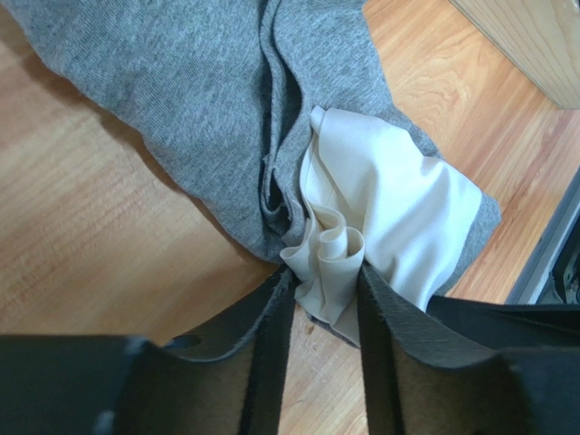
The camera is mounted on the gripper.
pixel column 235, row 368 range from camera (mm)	53
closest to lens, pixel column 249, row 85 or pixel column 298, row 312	pixel column 249, row 85
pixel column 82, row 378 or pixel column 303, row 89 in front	pixel column 82, row 378
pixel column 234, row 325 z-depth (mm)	88
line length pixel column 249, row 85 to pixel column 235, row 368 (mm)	94
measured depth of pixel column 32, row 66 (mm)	98
